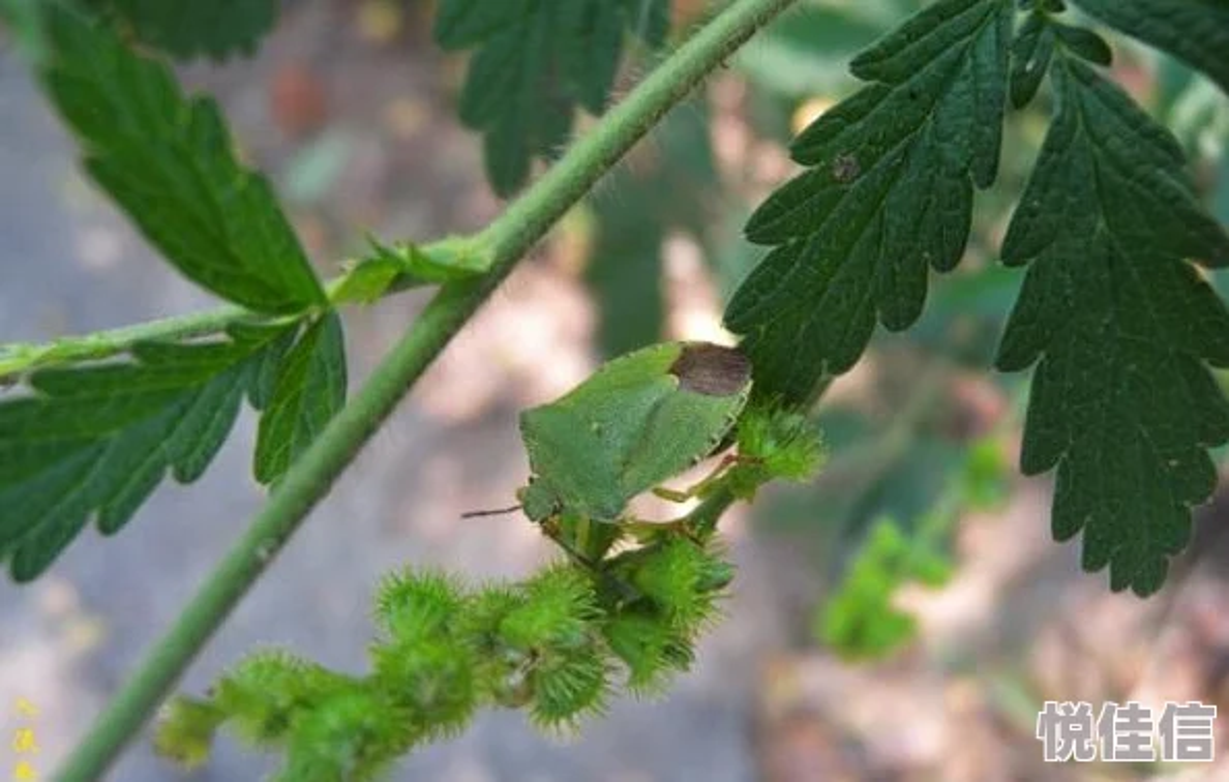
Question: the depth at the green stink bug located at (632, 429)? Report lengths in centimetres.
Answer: 13.7 cm

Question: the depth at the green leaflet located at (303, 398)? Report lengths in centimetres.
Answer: 13.3 cm

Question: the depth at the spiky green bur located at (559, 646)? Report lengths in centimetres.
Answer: 12.5 cm

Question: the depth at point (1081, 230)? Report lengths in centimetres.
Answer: 13.7 cm

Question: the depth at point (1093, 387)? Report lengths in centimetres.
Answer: 13.8 cm

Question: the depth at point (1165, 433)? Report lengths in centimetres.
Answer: 13.9 cm

